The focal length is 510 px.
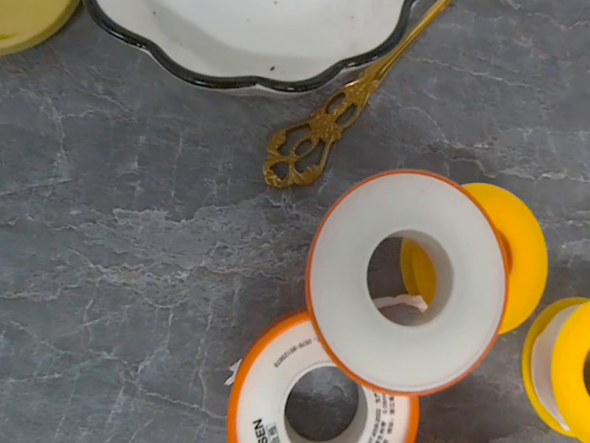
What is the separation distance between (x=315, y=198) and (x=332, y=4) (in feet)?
0.268

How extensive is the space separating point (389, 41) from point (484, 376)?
14.2 cm

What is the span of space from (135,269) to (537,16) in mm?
217

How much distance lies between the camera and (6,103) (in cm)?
22.4

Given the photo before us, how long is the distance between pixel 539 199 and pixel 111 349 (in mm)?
193

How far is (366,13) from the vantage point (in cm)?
21.5

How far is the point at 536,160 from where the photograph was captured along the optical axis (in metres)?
0.227

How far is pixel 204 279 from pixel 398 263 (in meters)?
0.082

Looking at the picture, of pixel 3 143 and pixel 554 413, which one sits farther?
pixel 3 143

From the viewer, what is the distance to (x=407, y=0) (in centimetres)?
18.8

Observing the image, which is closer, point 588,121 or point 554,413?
point 554,413

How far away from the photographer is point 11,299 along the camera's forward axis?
8.59 inches

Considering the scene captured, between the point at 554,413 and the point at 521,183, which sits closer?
the point at 554,413

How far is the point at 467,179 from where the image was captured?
0.740ft

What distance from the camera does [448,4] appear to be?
0.232 m

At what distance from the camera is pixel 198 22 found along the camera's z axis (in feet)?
0.720

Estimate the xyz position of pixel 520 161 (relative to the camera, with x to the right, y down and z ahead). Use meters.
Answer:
(0.109, -0.027, 0.227)

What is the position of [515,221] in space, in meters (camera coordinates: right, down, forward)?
(0.093, 0.000, 0.200)

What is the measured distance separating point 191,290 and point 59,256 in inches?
2.00

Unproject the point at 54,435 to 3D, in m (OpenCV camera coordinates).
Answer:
(-0.086, 0.073, 0.214)

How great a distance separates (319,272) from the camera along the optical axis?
0.555 feet
